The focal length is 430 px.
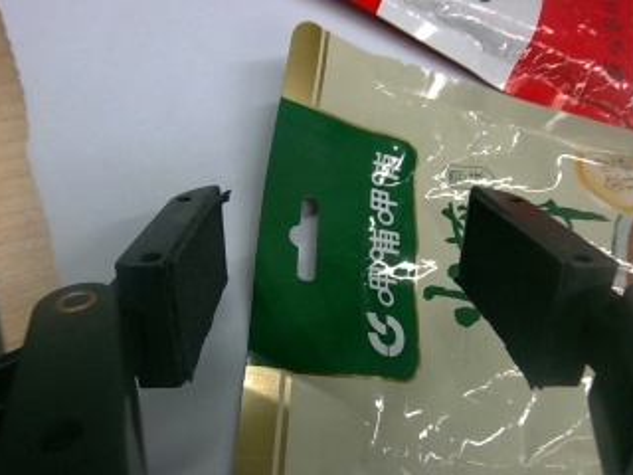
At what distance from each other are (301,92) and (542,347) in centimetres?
9.1

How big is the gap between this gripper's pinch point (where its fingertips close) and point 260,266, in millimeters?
23

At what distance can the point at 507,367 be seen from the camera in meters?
0.121

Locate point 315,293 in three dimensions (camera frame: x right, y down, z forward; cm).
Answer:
(0.0, 1.5, 11.5)

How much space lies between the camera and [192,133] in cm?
12.7

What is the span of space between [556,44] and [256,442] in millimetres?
177

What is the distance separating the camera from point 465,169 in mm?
142

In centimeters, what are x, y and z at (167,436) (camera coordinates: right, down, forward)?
(-3.4, 4.5, 9.7)

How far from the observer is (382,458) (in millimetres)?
107

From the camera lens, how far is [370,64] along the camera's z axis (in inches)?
5.38

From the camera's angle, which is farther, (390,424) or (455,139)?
(455,139)

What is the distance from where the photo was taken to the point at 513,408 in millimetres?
118

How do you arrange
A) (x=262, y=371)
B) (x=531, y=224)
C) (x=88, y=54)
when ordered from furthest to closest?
(x=88, y=54), (x=262, y=371), (x=531, y=224)

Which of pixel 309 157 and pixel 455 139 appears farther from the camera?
pixel 455 139

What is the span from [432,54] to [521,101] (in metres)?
0.039

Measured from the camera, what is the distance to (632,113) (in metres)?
0.170

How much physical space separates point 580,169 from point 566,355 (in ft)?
0.308

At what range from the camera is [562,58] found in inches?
6.56

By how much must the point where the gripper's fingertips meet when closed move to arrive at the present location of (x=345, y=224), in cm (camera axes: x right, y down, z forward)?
(0.4, 0.1, 1.6)

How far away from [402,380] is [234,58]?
11.3 centimetres

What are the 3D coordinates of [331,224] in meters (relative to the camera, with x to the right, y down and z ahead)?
(0.004, -0.004, 0.122)

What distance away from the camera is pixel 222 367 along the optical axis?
0.106 m

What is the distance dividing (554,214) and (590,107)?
61 millimetres

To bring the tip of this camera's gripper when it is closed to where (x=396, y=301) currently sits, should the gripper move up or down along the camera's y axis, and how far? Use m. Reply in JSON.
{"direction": "down", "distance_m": 0.023}

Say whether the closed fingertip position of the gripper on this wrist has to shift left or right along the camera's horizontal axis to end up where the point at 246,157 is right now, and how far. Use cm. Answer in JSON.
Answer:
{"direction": "left", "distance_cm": 2.6}

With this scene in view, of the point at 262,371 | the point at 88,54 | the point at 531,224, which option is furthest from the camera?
the point at 88,54
